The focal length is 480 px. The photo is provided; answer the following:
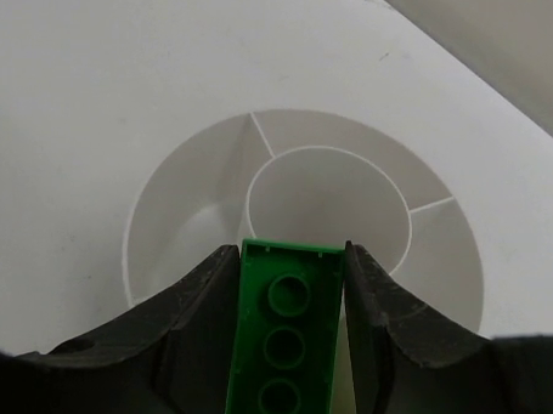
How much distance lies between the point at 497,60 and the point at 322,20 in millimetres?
172

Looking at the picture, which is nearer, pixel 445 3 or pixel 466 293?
pixel 466 293

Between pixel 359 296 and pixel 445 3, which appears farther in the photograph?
pixel 445 3

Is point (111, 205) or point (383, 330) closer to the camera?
point (383, 330)

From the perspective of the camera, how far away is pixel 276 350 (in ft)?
0.45

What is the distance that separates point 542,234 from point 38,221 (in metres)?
0.34

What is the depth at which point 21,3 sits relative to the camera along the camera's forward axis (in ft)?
1.23

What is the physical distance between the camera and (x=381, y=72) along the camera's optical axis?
0.41 metres

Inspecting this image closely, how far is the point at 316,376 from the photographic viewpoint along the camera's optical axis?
0.443 feet

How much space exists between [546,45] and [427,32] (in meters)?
0.12

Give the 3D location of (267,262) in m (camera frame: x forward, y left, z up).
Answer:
(0.140, 0.002, -0.016)

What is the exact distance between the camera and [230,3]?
1.387 feet

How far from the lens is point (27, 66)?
13.49 inches

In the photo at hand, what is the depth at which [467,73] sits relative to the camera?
0.43 metres

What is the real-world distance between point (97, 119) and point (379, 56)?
0.24 metres

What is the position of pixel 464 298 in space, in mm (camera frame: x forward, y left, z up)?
(200, -81, -39)

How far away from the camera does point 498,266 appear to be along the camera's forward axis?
0.32 metres
